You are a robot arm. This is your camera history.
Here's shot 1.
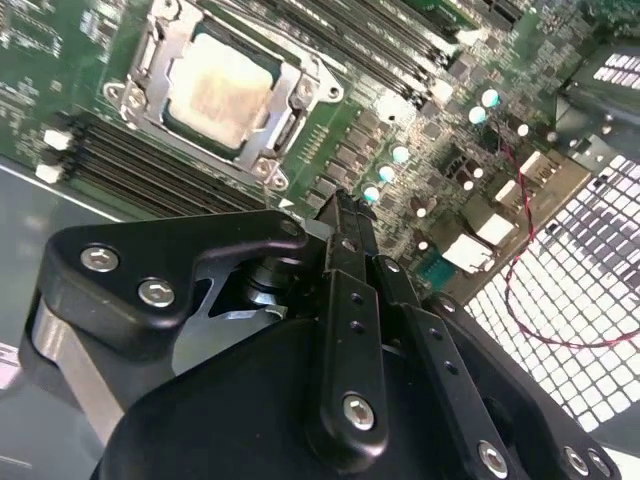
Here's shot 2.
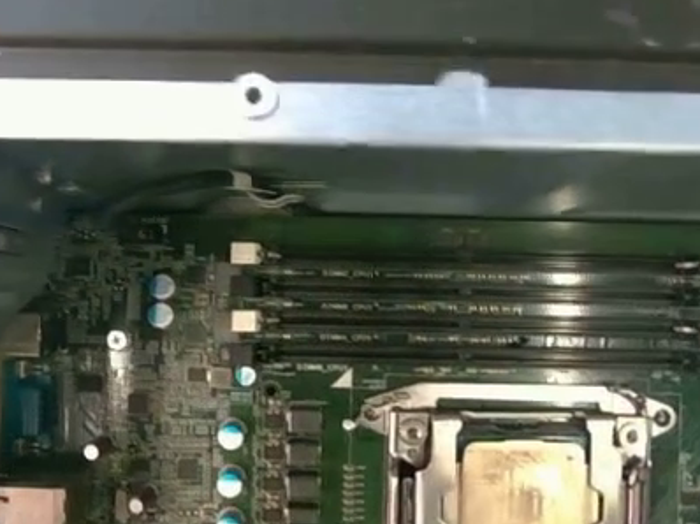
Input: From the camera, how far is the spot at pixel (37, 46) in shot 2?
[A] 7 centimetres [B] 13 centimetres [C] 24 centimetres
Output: [A] 7 centimetres
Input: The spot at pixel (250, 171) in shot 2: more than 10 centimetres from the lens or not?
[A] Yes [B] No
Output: [A] Yes
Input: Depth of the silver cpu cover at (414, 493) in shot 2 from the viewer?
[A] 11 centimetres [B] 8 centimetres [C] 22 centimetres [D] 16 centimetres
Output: [C] 22 centimetres
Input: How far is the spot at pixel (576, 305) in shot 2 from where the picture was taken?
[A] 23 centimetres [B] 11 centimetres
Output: [A] 23 centimetres
